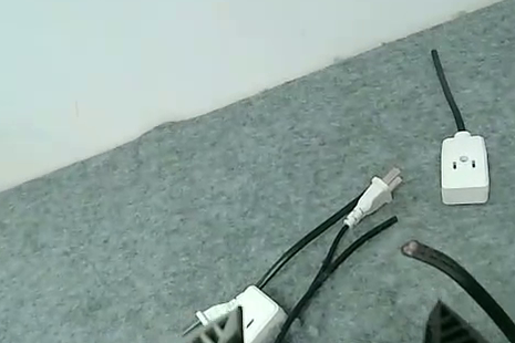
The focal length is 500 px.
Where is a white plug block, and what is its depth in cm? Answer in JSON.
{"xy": [463, 154], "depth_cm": 34.3}
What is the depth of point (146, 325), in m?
0.35
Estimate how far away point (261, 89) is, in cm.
49.4
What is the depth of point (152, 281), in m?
0.38
